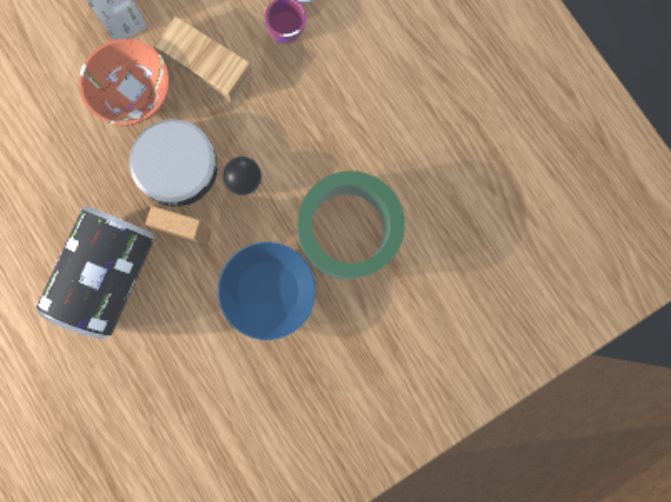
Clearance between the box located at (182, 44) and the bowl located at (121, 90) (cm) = 0.6
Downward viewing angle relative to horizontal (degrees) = 83
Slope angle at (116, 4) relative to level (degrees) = 90
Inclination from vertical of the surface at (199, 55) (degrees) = 90
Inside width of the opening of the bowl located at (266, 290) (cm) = 9.3
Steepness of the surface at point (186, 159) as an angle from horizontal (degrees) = 0
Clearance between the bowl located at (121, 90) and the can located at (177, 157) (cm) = 0.7
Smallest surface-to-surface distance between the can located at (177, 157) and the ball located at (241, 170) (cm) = 0.9
